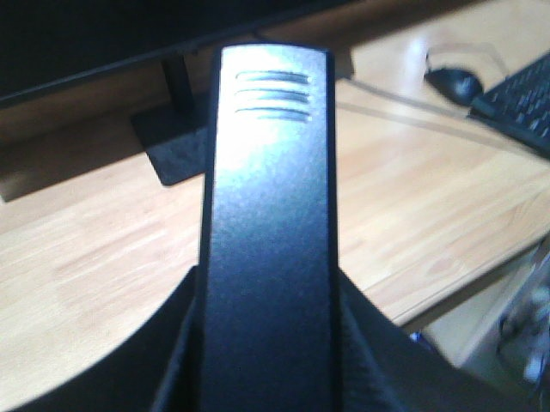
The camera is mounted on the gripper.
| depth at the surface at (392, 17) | 33.9 inches |
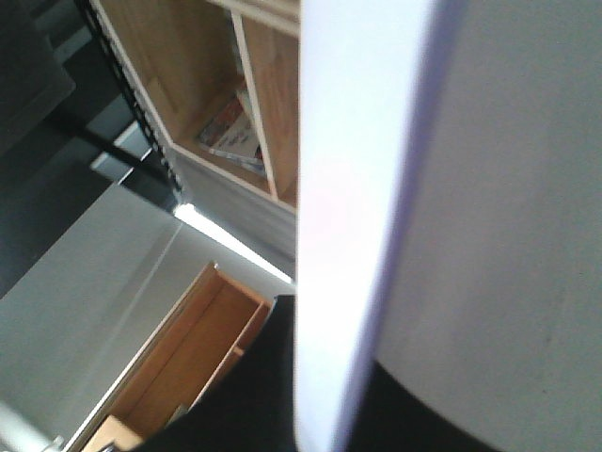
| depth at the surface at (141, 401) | 61.7 inches |
